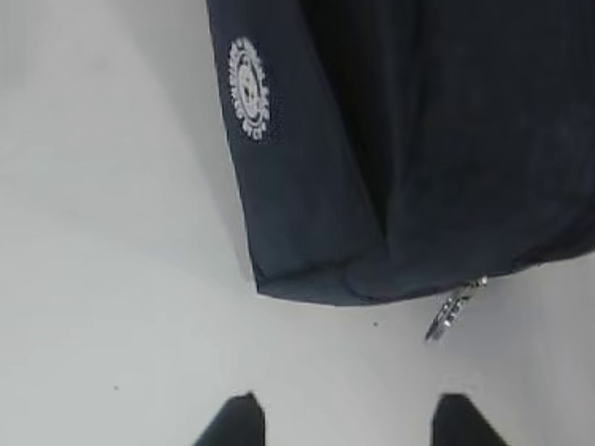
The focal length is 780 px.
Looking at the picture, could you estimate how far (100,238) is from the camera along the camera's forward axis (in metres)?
0.338

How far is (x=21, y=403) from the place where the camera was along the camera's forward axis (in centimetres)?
32.3

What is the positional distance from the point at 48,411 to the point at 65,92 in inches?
5.30

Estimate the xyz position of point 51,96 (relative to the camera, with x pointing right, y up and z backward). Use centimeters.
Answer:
(-10.5, 5.4, -34.3)

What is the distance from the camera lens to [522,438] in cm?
36.0

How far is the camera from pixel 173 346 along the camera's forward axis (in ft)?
1.106

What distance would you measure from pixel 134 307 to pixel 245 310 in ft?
0.155

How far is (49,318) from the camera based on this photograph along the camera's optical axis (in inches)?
12.98

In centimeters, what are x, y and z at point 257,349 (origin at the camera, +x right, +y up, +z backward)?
(-1.7, -5.6, -34.3)

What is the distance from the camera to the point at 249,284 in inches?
13.66

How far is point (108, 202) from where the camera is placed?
34.1cm

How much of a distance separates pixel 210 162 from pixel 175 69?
45mm

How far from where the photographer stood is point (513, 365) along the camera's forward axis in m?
0.364

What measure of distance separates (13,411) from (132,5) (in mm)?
181

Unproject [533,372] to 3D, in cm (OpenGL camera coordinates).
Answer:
(11.2, -7.1, -36.5)

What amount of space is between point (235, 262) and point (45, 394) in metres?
0.095

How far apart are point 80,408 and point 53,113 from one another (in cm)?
12.5

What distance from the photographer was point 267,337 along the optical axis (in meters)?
0.345
